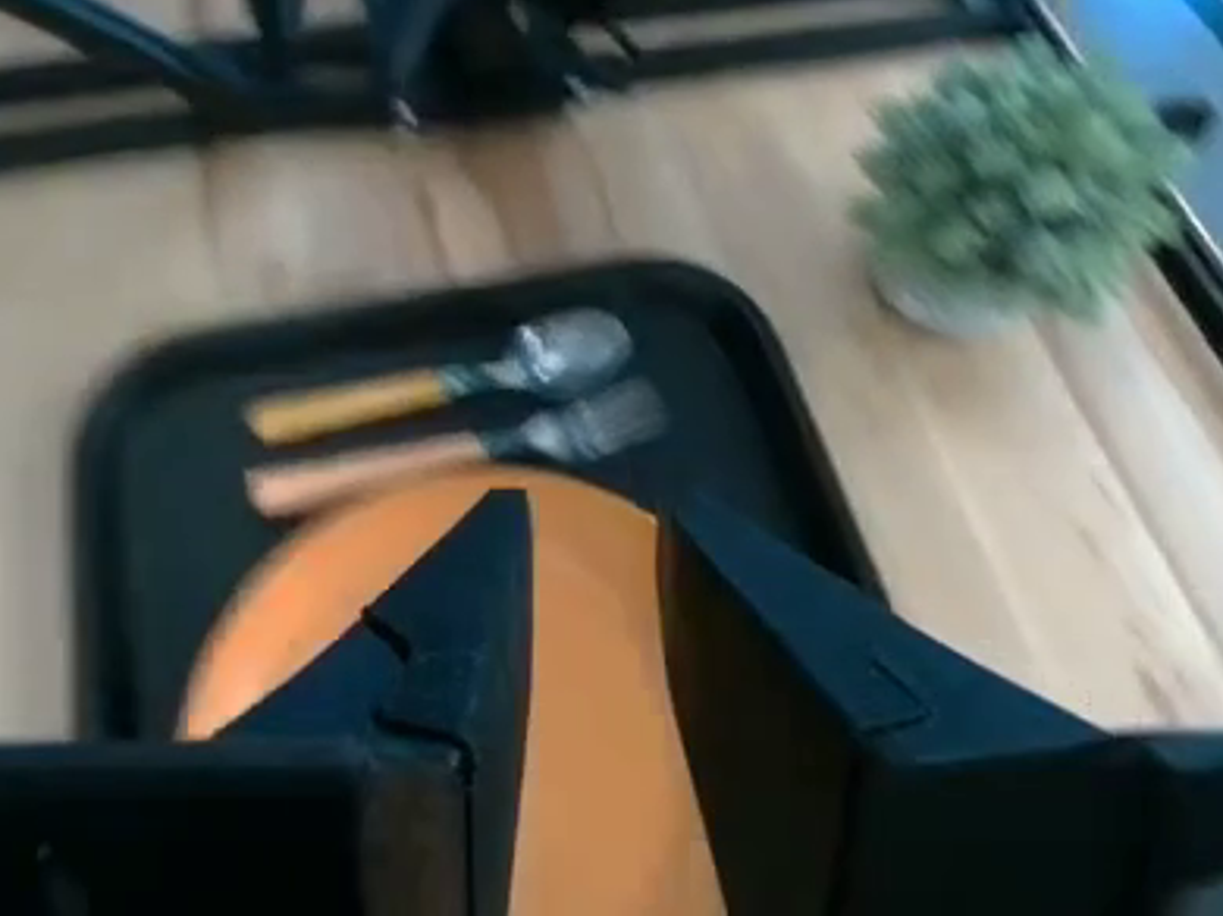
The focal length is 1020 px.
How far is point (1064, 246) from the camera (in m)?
0.47
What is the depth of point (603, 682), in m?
0.45
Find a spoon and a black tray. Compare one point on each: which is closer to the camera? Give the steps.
Spoon: at (569, 349), depth ≈ 53.6 cm
Black tray: at (170, 537), depth ≈ 48.2 cm
Compare the depths: 48.2 < 53.6
Closer to the camera: black tray
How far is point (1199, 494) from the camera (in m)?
0.52
